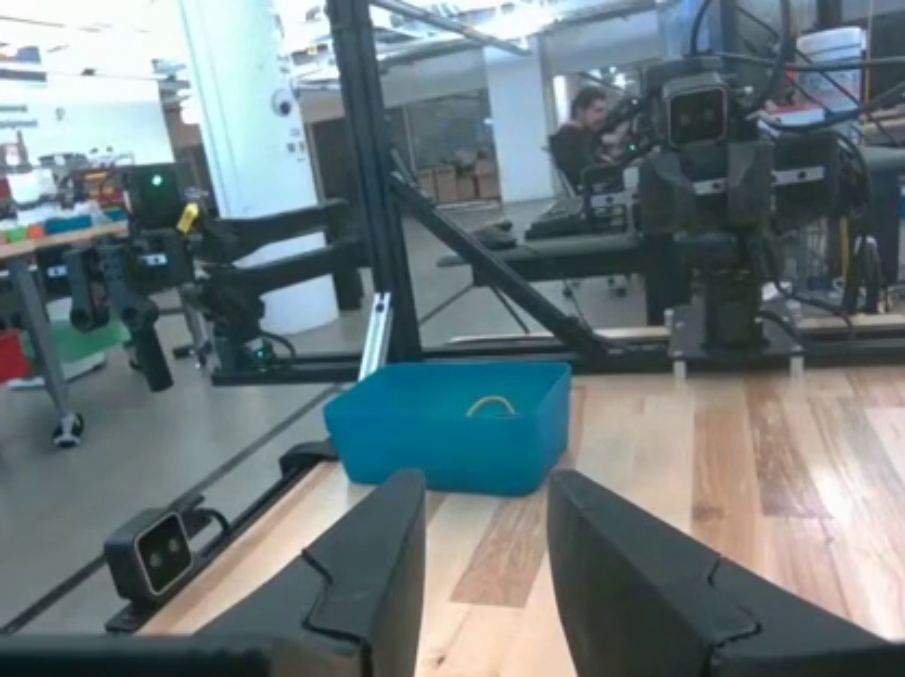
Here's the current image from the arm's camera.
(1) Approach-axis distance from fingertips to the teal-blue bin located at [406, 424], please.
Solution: 39.1 centimeters from the fingertips.
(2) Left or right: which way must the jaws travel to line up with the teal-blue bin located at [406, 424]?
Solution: Left for the teal-blue bin located at [406, 424].
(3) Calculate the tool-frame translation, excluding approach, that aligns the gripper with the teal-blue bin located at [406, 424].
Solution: Shift 2.4 centimeters left and 16.8 centimeters down.
